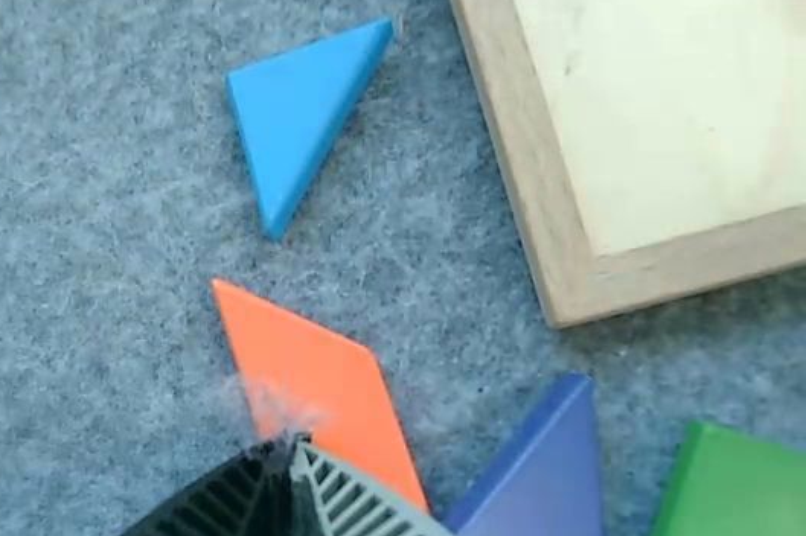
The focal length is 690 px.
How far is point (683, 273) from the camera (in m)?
0.120
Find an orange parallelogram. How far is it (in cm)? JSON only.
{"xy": [307, 375], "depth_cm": 12.8}
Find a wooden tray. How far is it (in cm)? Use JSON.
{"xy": [645, 101], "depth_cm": 13.0}
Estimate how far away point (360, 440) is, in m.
0.125
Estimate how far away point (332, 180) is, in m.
0.140
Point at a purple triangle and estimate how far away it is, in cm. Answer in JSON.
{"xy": [529, 513], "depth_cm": 11.6}
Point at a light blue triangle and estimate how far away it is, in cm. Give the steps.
Position in the image: (293, 98)
Endpoints: (230, 73), (338, 133)
Span in pixels = √((338 − 230)² + (133 − 73)²) = 124 px
Actual span ≈ 2.5 cm
Distance = focal length × actual span / span in pixels = 690 × 2.5 / 124 = 13.9 cm
